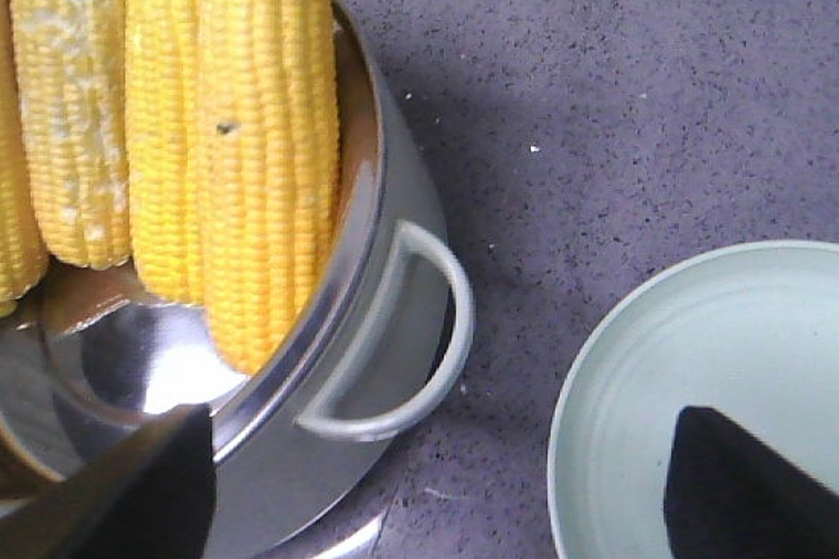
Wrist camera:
Operator: How far is it from the fingertips to the white plate at (806, 339)? [millimetres]
Robot: 251
Operator: teleop check: sideways distance from claw to the brighter cob at (2, 252)? [millimetres]
Robot: 179 left
Operator: Would a 100 mm advance of the TCP along its approach vector fall short of the brighter cob at (2, 252)? Answer yes or no.
Robot: yes
